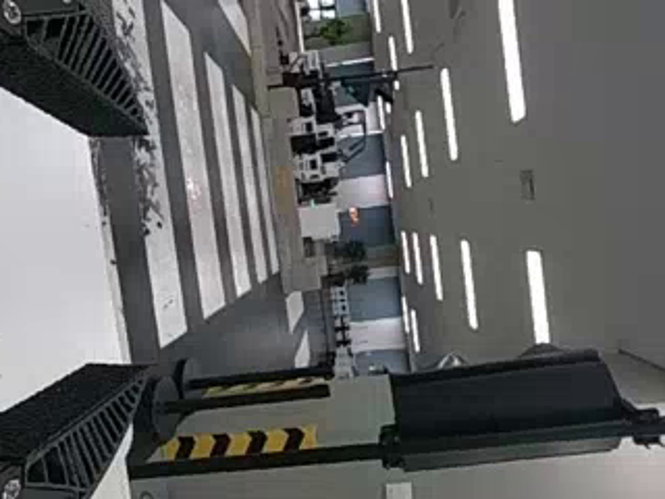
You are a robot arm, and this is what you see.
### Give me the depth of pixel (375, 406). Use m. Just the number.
2.574

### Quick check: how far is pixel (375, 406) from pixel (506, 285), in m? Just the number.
2.925

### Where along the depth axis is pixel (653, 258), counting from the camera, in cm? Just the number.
251.8

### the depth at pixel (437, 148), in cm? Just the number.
748.1

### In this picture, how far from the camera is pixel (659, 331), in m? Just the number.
2.534

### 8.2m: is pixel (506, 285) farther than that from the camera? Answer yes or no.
No.

